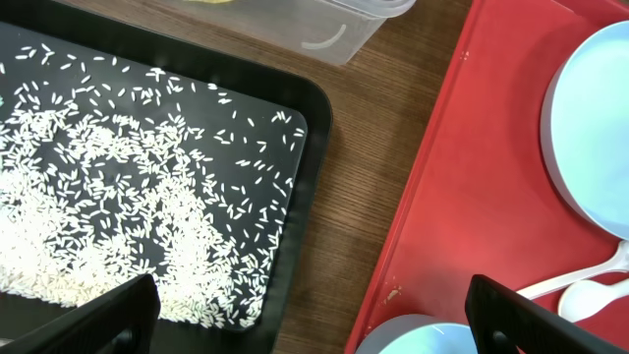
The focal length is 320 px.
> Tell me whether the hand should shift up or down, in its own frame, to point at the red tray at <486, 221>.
Down
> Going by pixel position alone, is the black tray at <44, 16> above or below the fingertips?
Above
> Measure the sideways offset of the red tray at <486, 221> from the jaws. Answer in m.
Right 0.139 meters
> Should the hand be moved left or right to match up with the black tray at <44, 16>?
Left
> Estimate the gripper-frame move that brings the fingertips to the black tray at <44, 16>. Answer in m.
Left 0.167 meters; up 0.076 meters; forward 0.149 meters
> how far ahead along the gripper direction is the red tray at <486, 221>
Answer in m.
Around 0.145 meters
